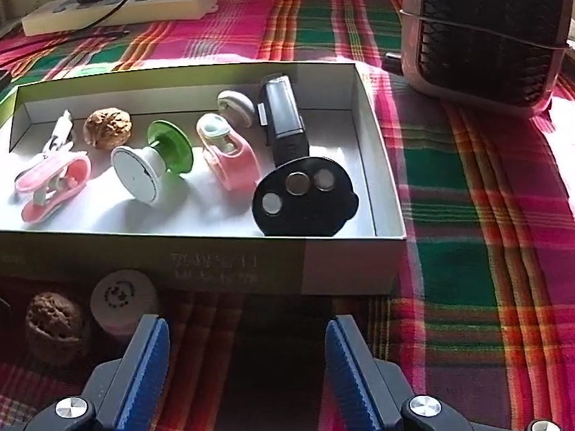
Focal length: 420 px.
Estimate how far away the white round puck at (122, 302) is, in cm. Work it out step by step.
Actual size ~ 2.7 cm
Opposite edges: (97, 324), (149, 279)
Size in the image = sqrt((149 - 97)**2 + (324 - 279)**2) = 69 px
Depth = focal length * actual size / size in the image = 420 * 2.7 / 69 = 16.4 cm
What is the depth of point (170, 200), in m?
0.221
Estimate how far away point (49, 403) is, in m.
0.146
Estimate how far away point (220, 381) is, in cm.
15.1
